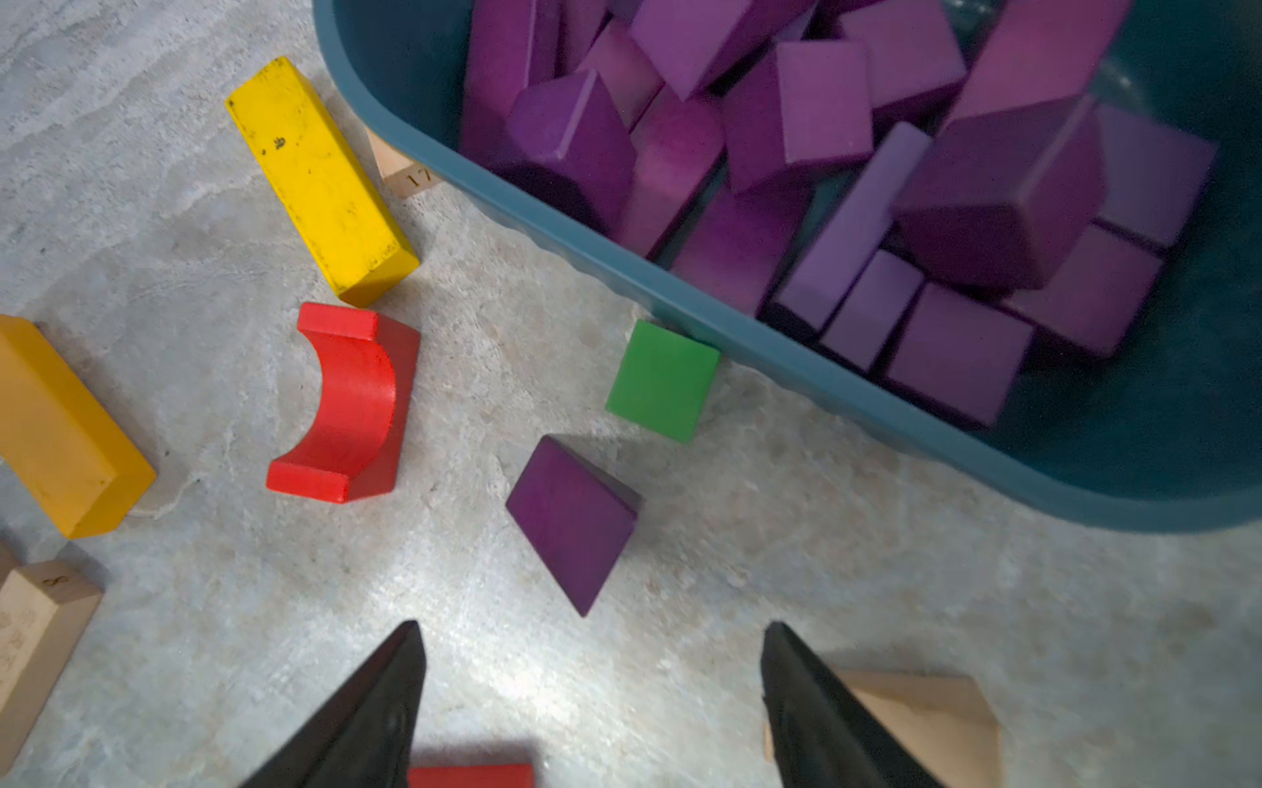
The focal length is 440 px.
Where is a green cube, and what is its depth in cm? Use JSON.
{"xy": [663, 381], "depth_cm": 13.7}
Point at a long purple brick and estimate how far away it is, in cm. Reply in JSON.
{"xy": [799, 310], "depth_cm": 12.1}
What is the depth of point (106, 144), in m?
0.18
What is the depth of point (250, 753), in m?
0.15
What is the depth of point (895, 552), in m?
0.14
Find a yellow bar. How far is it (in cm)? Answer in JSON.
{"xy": [361, 250], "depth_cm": 14.8}
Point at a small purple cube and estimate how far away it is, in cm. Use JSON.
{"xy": [996, 206], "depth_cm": 9.7}
